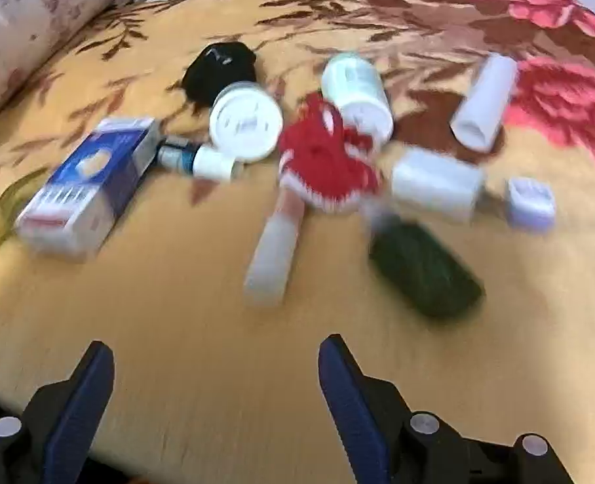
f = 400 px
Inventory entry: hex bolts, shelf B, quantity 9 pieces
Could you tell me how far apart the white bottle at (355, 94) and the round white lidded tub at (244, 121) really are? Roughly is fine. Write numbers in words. eight centimetres
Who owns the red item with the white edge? The photo can't show who owns it, so I can't tell.
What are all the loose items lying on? a yellowish cloth with a floral pattern
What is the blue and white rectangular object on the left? It is a small box.
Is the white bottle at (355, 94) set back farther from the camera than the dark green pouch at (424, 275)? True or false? true
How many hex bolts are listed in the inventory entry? 9 pieces
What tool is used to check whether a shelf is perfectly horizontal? a spirit level
